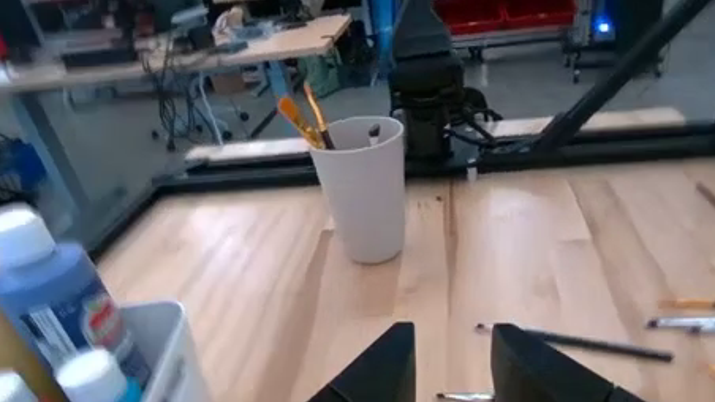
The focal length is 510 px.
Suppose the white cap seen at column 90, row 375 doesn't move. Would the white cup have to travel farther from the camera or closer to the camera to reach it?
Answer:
closer
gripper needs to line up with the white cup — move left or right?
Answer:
left
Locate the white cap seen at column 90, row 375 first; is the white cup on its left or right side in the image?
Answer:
right
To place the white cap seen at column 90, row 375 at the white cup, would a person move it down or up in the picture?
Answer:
up
